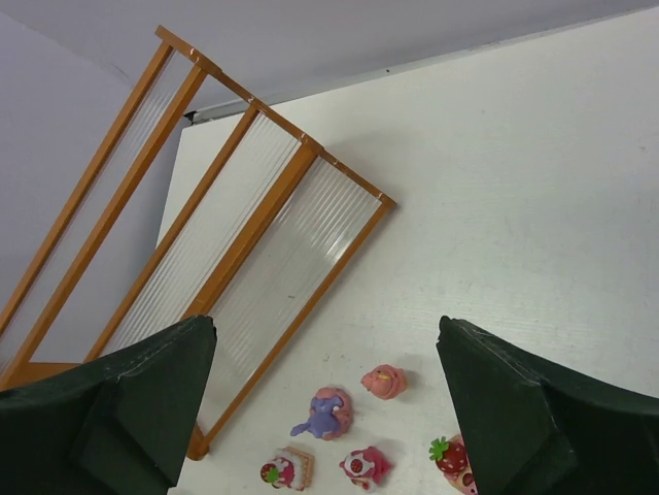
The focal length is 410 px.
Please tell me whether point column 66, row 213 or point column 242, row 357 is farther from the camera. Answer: point column 242, row 357
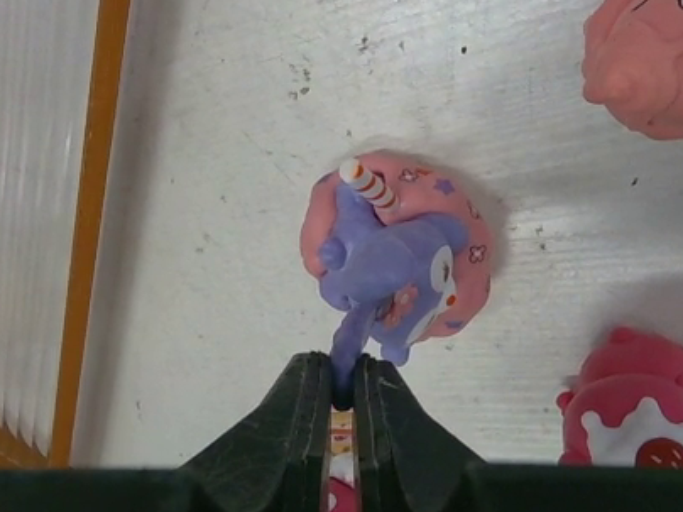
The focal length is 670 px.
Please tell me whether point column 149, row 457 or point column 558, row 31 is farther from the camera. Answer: point column 149, row 457
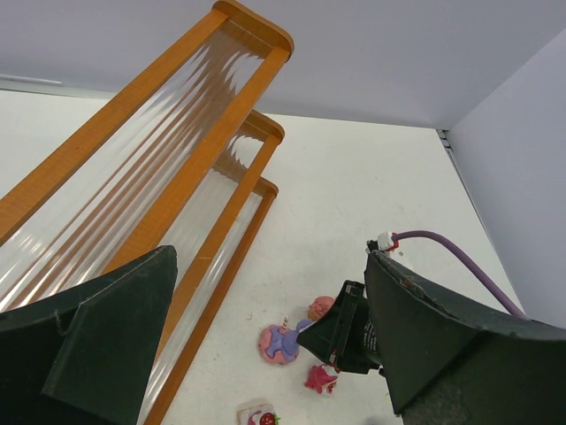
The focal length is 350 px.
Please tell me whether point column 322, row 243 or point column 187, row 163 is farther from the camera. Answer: point column 322, row 243
